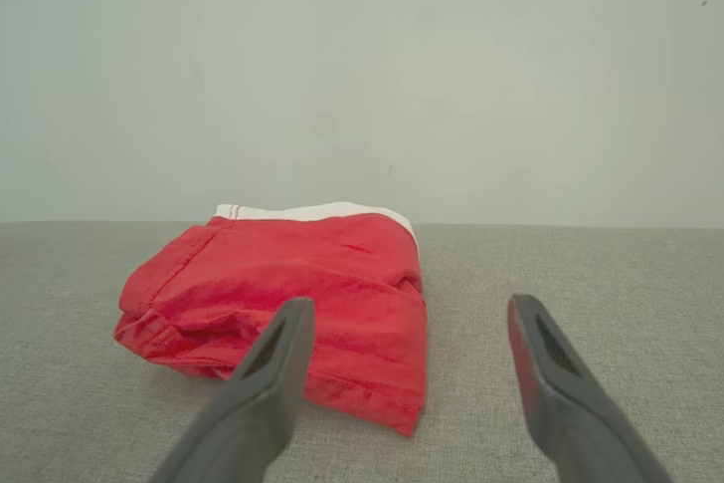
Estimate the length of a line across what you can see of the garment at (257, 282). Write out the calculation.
Real size ≈ 15.9 cm
Endpoints: (157, 254), (424, 330)
Apparent size = √((424 − 157)² + (330 − 254)²) = 278 px
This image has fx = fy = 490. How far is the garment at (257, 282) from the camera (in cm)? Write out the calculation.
Distance from the camera = focal length × real size ÷ apparent size = 490 × 15.9 ÷ 278 = 28.0 cm
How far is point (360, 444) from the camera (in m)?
0.24
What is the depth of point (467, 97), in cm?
61.1
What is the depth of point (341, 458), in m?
0.23
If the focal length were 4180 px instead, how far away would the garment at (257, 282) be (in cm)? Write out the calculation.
Distance from the camera = focal length × real size ÷ apparent size = 4180 × 15.9 ÷ 278 = 239.1 cm
